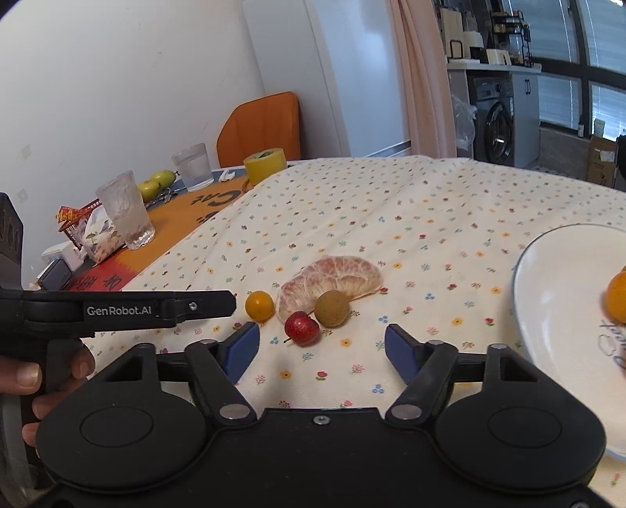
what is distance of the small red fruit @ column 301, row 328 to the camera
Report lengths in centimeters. 19.5 centimeters
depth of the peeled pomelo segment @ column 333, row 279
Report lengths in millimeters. 235 millimeters
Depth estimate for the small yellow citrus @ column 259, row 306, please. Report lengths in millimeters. 225 millimeters
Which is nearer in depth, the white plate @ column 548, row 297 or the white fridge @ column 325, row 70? The white plate
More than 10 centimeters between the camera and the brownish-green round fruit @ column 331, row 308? Yes
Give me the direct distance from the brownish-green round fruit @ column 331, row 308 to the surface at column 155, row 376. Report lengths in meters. 0.150 meters
